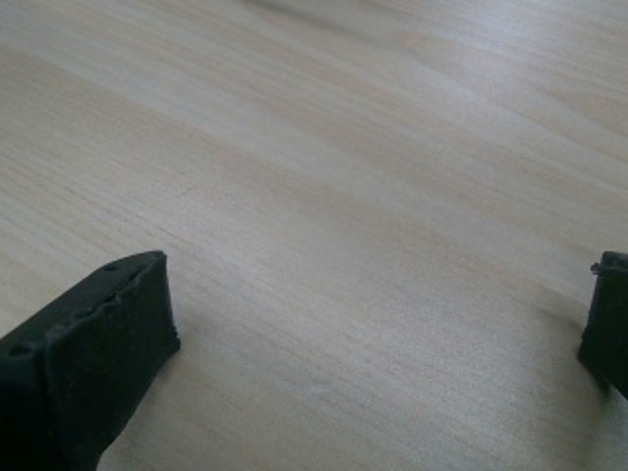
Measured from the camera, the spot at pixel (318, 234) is 4.4 inches away.
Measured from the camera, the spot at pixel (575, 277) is 4.0 inches away.
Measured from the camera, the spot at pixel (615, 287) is 2.8 inches away.
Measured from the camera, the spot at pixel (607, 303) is 2.9 inches away.
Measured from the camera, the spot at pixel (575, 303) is 3.9 inches away.
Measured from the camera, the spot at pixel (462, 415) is 3.5 inches away.
